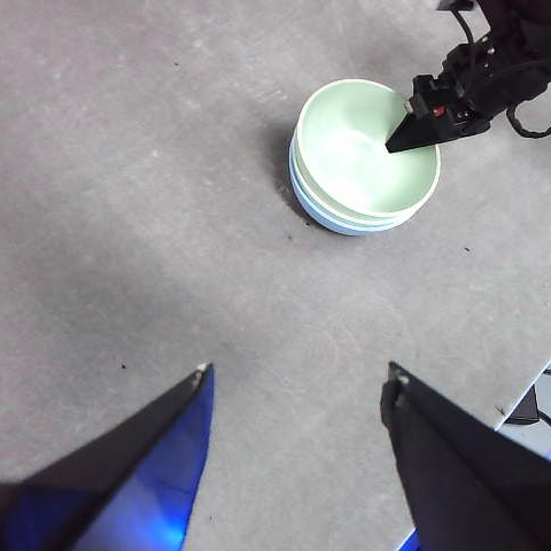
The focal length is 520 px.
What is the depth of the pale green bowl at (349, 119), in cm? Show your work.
Physical span: about 14.2 cm
Edge pixels: (311, 96), (420, 205)
Apparent span = sqrt((420 - 311)^2 + (205 - 96)^2) = 154 px
Depth = focal length * physical span / apparent span = 520 * 14.2 / 154 = 47.9 cm
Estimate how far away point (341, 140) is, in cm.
52.9
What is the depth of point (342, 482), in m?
0.421
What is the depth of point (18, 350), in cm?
42.7
